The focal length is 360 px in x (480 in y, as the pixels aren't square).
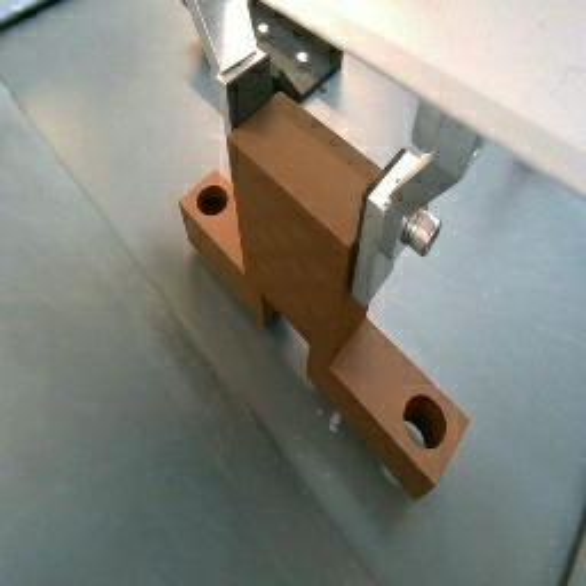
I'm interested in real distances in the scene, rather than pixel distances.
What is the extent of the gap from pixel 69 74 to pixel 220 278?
9.08 inches

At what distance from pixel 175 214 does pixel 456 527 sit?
0.752 feet

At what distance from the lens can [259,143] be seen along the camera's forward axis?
0.452 feet

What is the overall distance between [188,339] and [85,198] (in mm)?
119

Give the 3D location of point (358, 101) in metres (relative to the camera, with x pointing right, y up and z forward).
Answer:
(0.063, 0.126, 0.314)

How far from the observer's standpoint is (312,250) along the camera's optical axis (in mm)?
134

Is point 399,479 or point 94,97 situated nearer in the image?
point 399,479

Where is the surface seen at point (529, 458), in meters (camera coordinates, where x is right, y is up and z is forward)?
(0.134, -0.068, 0.194)

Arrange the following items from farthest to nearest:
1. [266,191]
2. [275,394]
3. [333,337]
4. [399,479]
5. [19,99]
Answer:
1. [19,99]
2. [275,394]
3. [399,479]
4. [333,337]
5. [266,191]

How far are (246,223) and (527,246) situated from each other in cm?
20.9

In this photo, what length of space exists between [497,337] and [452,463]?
2.82 inches

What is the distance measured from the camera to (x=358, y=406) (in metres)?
0.17

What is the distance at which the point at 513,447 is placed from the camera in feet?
0.64

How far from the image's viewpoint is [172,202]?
26.5 cm

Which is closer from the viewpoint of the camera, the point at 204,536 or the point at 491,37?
the point at 491,37

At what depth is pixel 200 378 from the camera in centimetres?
19.2

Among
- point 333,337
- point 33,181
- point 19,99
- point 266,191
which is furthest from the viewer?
point 19,99

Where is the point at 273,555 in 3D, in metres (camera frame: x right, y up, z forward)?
(-0.006, -0.084, 0.152)

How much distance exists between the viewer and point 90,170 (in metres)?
0.28

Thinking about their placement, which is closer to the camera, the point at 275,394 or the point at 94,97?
the point at 275,394

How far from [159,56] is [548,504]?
0.39m

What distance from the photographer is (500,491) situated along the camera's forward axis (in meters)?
0.19

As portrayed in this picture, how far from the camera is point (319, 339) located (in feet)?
0.56
